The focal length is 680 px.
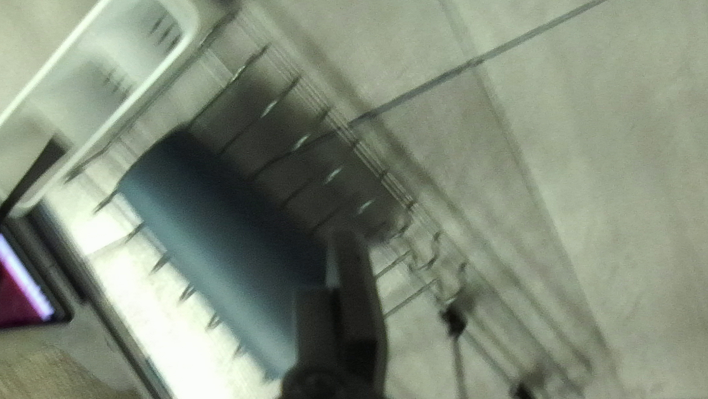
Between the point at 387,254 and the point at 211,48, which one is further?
the point at 387,254

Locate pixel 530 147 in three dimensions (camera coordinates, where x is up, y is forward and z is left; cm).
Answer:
(3.1, 44.7, -10.8)

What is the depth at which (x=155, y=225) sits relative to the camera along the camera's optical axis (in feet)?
1.271

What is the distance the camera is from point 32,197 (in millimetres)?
369

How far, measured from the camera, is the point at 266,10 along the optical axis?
430 millimetres

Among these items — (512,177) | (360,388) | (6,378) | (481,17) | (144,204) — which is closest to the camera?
(360,388)

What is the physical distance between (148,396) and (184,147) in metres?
0.241

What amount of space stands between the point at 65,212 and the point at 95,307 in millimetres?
78

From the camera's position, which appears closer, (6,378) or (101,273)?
(101,273)

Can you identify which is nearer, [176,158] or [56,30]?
[176,158]

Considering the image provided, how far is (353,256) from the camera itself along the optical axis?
136 mm

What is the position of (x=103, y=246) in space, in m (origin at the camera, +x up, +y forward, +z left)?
(-0.034, 0.486, 0.183)

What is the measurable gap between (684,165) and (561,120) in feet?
0.260

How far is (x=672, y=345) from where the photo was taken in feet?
1.587

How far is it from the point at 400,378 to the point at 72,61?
0.313 metres

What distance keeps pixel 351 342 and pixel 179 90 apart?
36.2 centimetres

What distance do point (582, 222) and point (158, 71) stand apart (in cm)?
28.1

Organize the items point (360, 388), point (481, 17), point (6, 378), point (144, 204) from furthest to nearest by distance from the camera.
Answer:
1. point (6, 378)
2. point (481, 17)
3. point (144, 204)
4. point (360, 388)

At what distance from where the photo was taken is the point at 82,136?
36.9 cm

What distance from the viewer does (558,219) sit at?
0.461 m

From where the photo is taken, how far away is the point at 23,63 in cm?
44.7

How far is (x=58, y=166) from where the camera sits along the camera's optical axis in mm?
366

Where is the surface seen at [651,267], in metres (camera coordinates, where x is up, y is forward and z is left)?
(-0.045, 0.467, -0.191)
